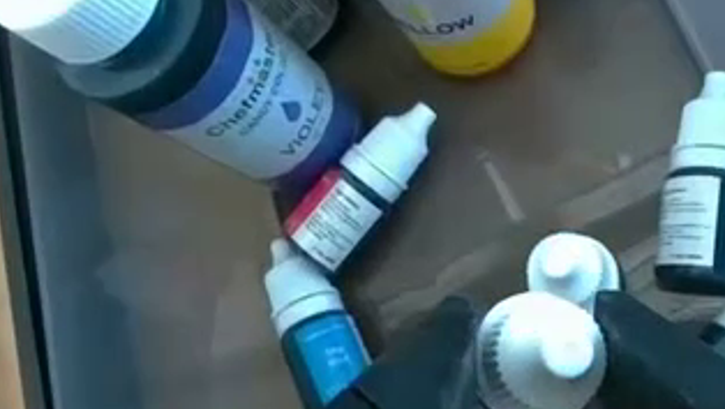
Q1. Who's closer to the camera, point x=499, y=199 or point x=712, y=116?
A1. Point x=712, y=116

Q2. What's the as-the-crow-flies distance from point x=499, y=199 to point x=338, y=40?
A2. 2.8 inches

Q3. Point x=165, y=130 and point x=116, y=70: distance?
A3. 0.8 inches

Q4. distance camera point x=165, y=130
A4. 6.4 inches

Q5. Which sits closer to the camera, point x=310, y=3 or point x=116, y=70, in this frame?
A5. Point x=116, y=70

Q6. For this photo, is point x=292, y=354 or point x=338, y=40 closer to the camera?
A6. Point x=292, y=354

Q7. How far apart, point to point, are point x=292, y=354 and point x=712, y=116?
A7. 4.5 inches

